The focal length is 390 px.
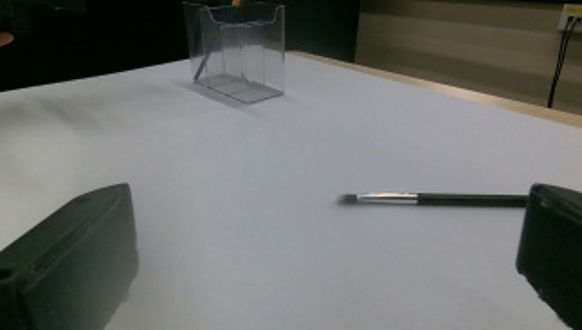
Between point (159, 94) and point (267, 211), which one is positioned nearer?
point (267, 211)

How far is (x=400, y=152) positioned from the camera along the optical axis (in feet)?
1.089

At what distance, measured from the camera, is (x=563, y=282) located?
0.248 ft

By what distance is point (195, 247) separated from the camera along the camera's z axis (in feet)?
0.759

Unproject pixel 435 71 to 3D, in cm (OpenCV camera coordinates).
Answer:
(59.2, -38.5, 161.4)

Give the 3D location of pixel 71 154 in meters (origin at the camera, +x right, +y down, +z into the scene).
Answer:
(-0.195, -0.010, 0.345)

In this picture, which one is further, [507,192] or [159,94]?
[159,94]

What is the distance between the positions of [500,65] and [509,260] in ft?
4.716

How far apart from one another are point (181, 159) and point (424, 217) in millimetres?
200

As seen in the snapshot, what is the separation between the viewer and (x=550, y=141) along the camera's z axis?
13.59 inches

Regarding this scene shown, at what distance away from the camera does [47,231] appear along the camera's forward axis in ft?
0.207

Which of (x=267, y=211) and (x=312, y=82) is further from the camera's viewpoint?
(x=312, y=82)

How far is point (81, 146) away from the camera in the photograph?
14.04 inches

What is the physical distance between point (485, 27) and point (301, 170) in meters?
1.400

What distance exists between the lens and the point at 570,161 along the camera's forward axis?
311 millimetres

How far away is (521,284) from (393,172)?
0.407 ft

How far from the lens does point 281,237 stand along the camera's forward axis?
0.779ft
